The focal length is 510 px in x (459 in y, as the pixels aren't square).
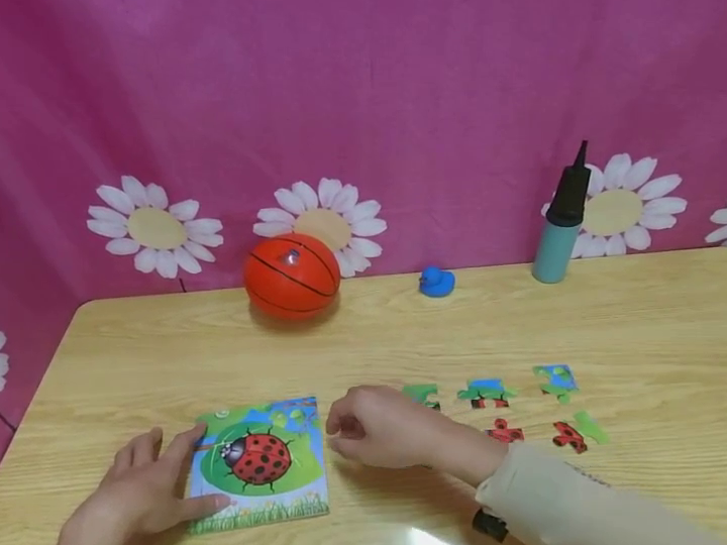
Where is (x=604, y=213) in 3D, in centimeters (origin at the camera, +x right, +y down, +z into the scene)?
(32.9, -9.0, 71.3)

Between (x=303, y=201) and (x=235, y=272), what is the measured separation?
0.563ft

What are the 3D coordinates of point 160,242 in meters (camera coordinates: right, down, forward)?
(-0.287, -0.047, 0.701)

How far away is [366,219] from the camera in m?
0.69

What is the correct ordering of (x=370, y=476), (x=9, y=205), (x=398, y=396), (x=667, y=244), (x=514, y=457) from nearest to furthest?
(x=514, y=457)
(x=398, y=396)
(x=370, y=476)
(x=9, y=205)
(x=667, y=244)

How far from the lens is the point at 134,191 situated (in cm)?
64.0

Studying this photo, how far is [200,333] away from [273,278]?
0.505 ft

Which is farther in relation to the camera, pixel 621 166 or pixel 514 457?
pixel 621 166

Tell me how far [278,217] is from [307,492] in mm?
386

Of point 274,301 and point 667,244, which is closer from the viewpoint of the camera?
point 274,301

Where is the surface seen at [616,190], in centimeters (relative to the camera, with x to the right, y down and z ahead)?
(33.4, -12.1, 69.0)

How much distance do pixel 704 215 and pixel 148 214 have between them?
757mm

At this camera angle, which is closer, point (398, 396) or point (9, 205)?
point (398, 396)

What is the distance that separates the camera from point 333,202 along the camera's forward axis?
0.68m

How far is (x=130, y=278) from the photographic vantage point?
0.74 meters

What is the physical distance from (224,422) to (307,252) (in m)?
0.25

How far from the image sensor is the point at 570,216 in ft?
2.13

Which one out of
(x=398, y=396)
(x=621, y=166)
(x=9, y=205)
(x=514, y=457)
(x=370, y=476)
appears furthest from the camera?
(x=621, y=166)

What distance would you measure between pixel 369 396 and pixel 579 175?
1.253 ft

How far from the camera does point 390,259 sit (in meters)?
0.75

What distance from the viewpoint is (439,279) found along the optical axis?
28.20 inches

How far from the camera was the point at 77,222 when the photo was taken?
2.173 ft

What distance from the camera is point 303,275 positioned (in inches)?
25.41
